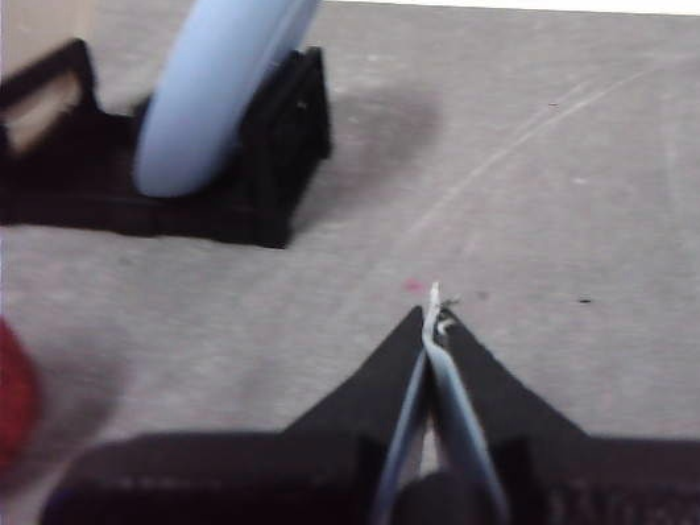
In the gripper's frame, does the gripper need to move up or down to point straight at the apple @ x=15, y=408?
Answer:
Down
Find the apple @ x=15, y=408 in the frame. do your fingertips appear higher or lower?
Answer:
Higher
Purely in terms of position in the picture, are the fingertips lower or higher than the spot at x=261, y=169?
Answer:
Lower
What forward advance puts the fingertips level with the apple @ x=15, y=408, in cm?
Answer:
6.6 cm
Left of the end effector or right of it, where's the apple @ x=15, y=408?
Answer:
Left
